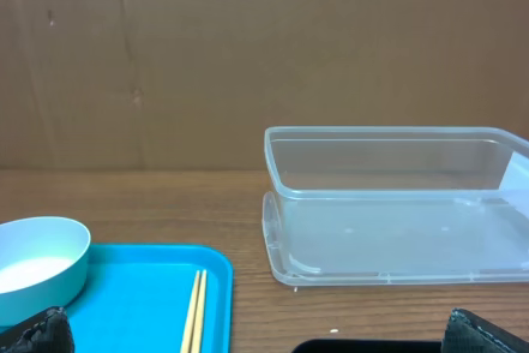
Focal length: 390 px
Tell me the sideways offset of the bowl located at (12, 271) relative to the end effector. I need it in metres.
0.245m to the left, roughly.
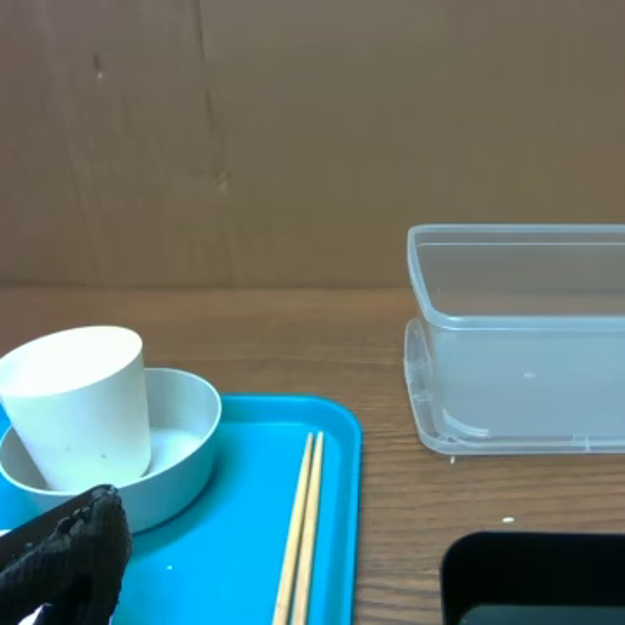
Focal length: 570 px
Tell me the sideways offset of the cup located at (58, 370) relative to the end effector. I need it in metres.
0.199m to the left, roughly.
